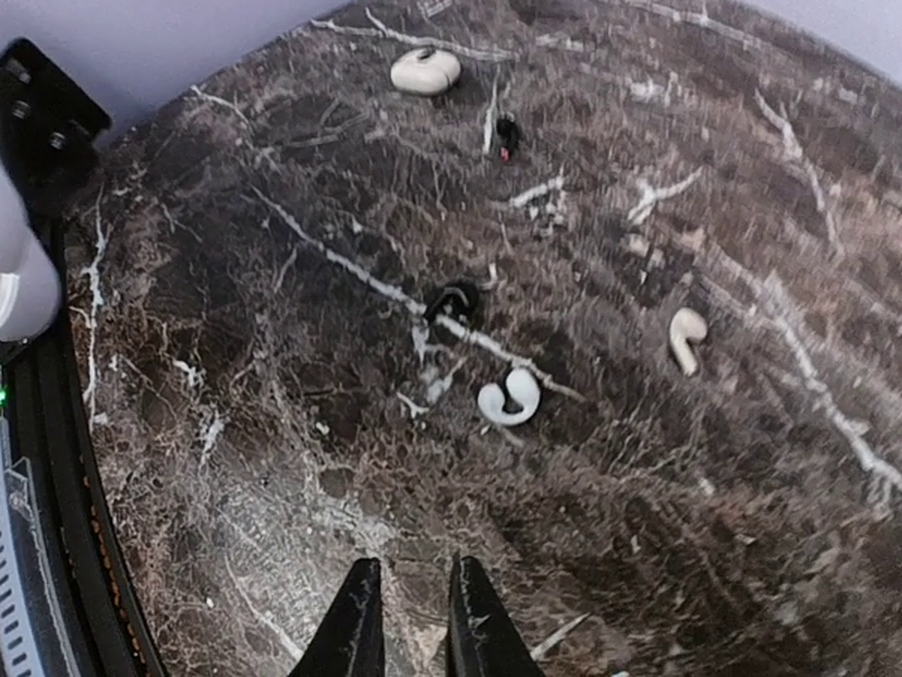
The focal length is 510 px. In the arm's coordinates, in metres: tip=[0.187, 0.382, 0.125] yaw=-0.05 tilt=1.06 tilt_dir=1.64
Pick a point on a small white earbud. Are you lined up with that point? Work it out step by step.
Small white earbud: pixel (688, 328)
Spot straight below the gripper: (473, 603)
Error right in the picture: about 0.112 m
Error up in the picture: about 0.112 m
Picture right, in the arm's axes = (cos(yaw), sin(yaw)) = (cos(-0.05), sin(-0.05)) = (0.999, -0.050)
Picture up, in the arm's axes = (-sin(yaw), cos(yaw)) = (0.050, 0.999)
Move = error right * picture right + error up * picture up = 0.112 * (0.999, -0.050) + 0.112 * (0.050, 0.999) = (0.117, 0.106) m
Target = tip + move = (0.187, 0.382) + (0.117, 0.106) = (0.304, 0.488) m
Length of the move = sqrt(0.117^2 + 0.106^2) = 0.158 m
Lined up (within 0.02 m)? 0.158 >= 0.02, so no
